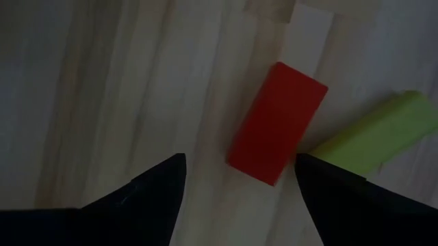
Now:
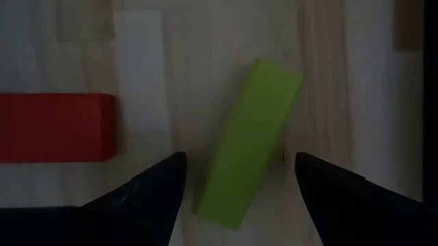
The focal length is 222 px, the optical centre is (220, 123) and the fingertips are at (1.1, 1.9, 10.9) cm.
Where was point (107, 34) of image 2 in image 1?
[283, 18]
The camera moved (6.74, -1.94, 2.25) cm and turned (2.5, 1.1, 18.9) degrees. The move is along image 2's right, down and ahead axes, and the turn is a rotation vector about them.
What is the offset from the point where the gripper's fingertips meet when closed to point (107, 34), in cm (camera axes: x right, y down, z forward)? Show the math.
In image 1: (283, 18)
Lens distortion: small
With the camera's turn undone = (283, 18) rotated by (-2.5, -1.1, -18.9) degrees = (242, 16)
Disparity in x = 242 - 107 = 135 px
Pixels from centre = 242 - 220 = 22 px
Depth = (focal length * move right - pixels from centre * move ahead) / disparity = (222 * 6.74 - 22 * 2.25) / 135 = (1496.28 - 49.5) / 135 = 1446.78 / 135 = 10.7 cm
Right of the camera = (x - centre x) * depth / focal length = (107 - 220) * 10.7 / 222 = -5.4 cm
Down from the camera = (y - centre y) * depth / focal length = (34 - 123) * 10.7 / 222 = -4.3 cm
Offset = (right, down, depth) - fingertips = (-5.4, -4.3, 10.7) - (1.1, 1.9, 10.9) = (-6.5, -6.2, -0.2) cm
Would closing now pinch that exact spot? no
